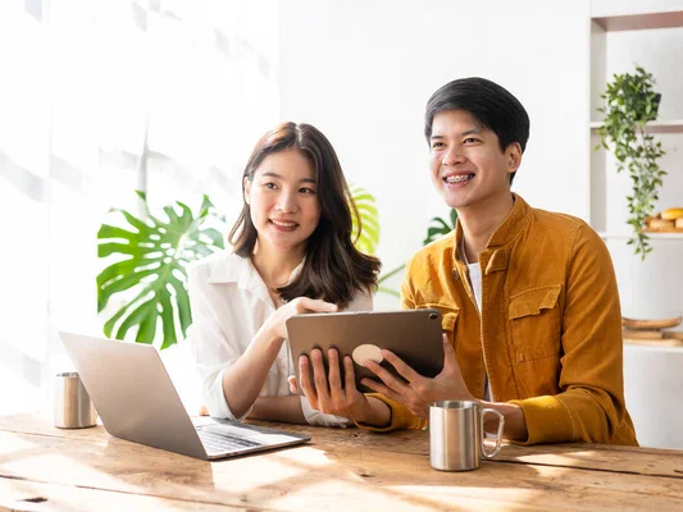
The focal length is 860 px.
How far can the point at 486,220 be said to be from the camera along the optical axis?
84.8 inches

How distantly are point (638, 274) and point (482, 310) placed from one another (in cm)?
181

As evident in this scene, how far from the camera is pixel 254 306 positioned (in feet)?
7.12

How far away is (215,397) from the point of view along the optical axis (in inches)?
78.2

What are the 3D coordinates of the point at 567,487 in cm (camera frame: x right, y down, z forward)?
(36, 37, 136)

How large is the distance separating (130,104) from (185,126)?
1.46 ft

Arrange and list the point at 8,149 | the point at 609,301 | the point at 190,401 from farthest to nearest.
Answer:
the point at 190,401, the point at 8,149, the point at 609,301

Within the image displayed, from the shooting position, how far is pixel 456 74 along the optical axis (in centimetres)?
409

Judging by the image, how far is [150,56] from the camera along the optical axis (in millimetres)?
3642

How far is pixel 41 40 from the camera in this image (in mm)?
2926

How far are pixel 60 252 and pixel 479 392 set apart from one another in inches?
63.9

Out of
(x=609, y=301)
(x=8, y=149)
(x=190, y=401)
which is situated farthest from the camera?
(x=190, y=401)

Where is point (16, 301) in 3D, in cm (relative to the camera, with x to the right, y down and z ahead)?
(-107, 15, 284)

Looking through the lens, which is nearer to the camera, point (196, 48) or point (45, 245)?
point (45, 245)

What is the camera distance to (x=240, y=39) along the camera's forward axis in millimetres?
4334

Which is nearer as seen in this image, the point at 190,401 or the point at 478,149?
the point at 478,149

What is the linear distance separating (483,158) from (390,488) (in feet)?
3.25

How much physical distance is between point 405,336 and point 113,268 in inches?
76.1

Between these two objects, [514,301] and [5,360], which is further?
[5,360]

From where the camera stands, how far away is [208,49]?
410 cm

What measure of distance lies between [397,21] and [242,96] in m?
0.87

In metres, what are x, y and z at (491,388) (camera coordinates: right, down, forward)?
(0.37, 0.33, 2.12)

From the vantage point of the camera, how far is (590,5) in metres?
3.49
